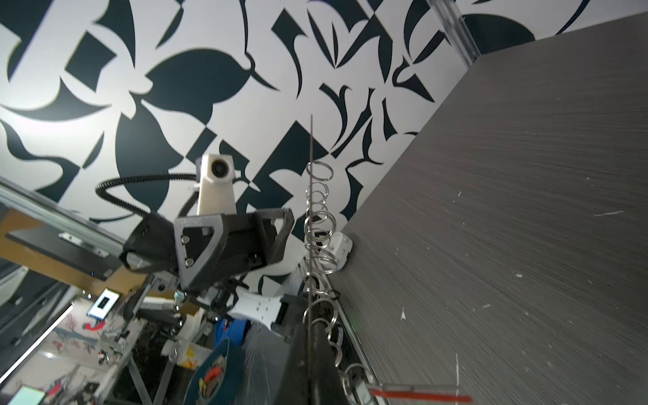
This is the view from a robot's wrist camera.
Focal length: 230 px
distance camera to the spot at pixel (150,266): 280 millimetres.
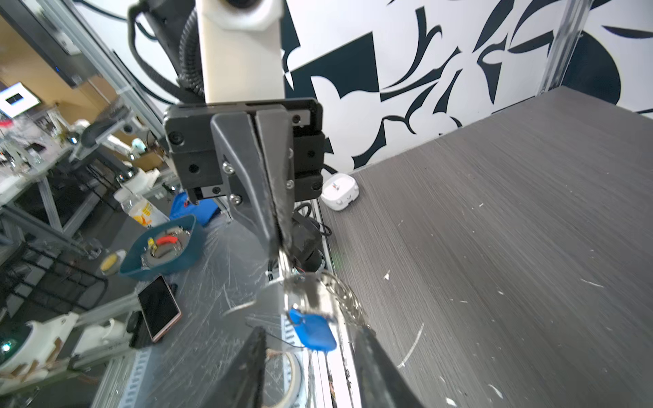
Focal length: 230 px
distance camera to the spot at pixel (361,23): 512 millimetres.
